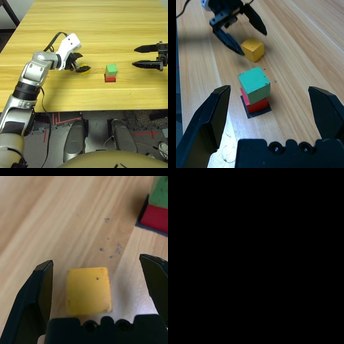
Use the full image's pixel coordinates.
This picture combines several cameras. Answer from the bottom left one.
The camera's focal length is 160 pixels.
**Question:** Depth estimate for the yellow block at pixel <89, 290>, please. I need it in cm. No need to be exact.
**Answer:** approximately 13 cm

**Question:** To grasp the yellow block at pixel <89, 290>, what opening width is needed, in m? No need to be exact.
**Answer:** approximately 0.04 m

